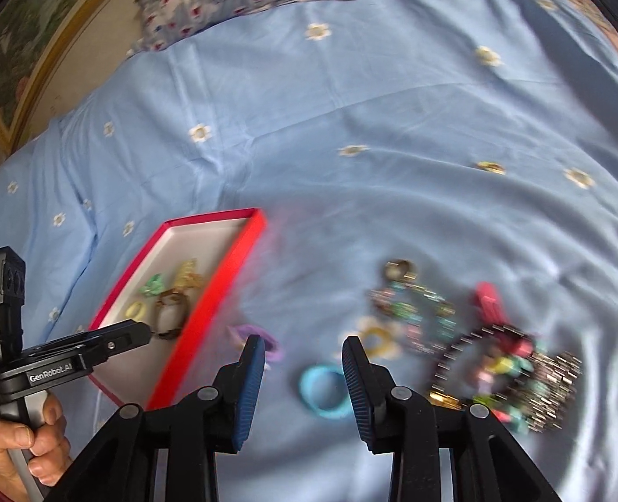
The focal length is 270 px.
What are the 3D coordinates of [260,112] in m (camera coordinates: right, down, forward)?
(-0.094, -0.277, 0.483)

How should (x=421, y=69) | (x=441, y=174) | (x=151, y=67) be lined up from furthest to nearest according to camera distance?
(x=151, y=67) → (x=421, y=69) → (x=441, y=174)

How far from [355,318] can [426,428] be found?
0.481 ft

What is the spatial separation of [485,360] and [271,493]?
15.6 centimetres

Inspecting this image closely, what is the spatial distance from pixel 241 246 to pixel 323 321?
0.479ft

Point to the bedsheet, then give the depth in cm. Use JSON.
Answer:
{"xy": [339, 126], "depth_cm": 43.5}

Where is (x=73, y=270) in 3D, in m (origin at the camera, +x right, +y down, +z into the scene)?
(-0.704, 0.041, 0.579)

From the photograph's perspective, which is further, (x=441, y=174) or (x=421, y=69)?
(x=421, y=69)

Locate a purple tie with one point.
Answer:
(271, 345)

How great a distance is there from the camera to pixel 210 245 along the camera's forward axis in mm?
367

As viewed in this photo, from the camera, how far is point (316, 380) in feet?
0.551

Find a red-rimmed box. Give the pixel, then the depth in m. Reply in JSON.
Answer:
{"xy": [223, 275], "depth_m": 0.279}

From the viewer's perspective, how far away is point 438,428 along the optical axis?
61 millimetres

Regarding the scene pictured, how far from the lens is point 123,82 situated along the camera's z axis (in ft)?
1.538

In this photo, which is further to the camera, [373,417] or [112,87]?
[112,87]

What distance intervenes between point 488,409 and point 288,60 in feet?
1.911

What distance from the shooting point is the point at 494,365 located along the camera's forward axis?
0.124 metres

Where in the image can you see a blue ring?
[323,390]

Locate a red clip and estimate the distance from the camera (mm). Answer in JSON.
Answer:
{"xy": [488, 300], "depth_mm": 153}

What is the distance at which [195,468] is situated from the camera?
0.141 ft

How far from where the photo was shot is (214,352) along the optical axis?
0.740 feet

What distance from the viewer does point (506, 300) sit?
15.6cm
